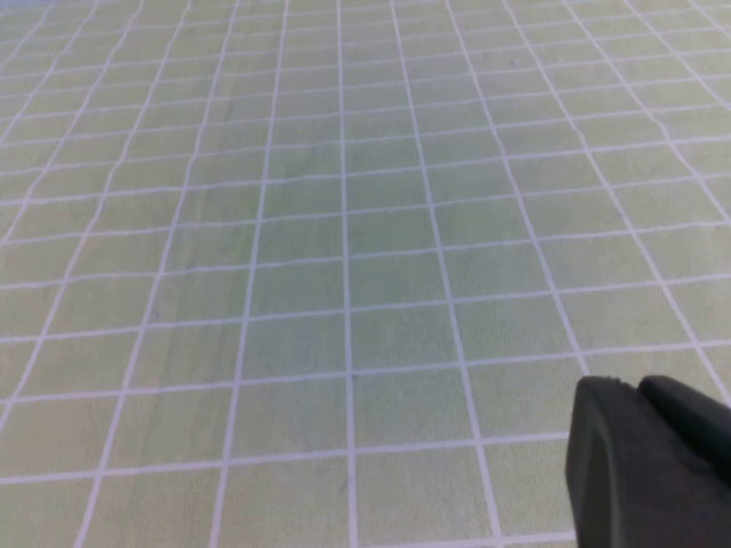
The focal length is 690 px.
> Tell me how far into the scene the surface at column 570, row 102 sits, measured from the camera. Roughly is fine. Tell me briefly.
The surface at column 570, row 102 lies at roughly 47 centimetres from the camera.
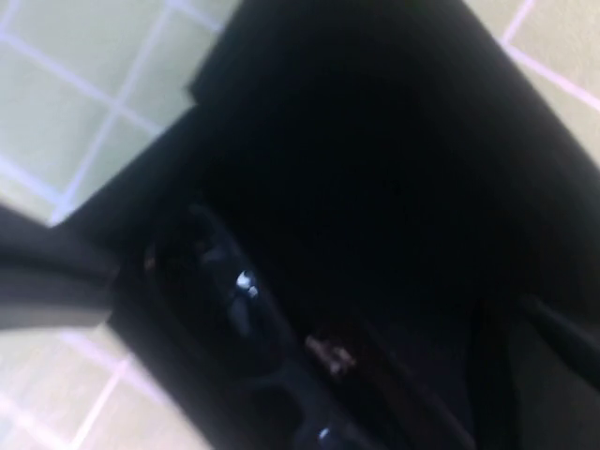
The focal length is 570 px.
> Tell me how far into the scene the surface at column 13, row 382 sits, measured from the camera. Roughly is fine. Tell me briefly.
The surface at column 13, row 382 lies at roughly 21 centimetres from the camera.
